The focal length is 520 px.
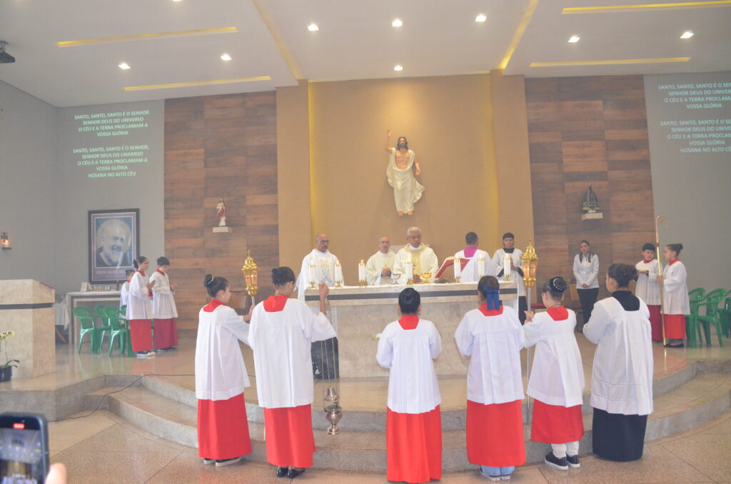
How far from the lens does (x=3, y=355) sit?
6.29 m

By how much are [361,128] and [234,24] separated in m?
3.27

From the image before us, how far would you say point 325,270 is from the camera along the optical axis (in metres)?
6.95

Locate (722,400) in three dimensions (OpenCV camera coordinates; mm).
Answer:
(3599, 1593, 5223)

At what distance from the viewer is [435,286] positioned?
5.81m

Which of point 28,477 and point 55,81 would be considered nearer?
point 28,477

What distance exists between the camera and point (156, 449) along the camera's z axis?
475 centimetres

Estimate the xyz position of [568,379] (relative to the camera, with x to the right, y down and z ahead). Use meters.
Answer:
(1.50, 1.01, 3.82)

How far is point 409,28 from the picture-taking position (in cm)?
816

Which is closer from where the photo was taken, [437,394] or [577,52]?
[437,394]

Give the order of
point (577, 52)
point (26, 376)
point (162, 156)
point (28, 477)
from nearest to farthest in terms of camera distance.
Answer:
1. point (28, 477)
2. point (26, 376)
3. point (577, 52)
4. point (162, 156)

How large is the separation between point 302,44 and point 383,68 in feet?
5.72

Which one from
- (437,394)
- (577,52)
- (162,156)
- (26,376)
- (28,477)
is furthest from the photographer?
(162,156)

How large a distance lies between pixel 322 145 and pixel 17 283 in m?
5.66

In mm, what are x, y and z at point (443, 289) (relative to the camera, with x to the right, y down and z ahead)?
(873, 530, 5789)

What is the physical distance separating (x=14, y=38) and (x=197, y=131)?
3373 mm

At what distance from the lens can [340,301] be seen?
19.3 feet

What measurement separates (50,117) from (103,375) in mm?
6780

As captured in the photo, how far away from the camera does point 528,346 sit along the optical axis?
3951 millimetres

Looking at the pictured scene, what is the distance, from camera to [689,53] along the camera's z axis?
9.18 meters

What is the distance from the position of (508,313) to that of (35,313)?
18.7ft

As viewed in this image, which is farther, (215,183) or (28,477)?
(215,183)

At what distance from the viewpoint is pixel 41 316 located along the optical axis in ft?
21.1
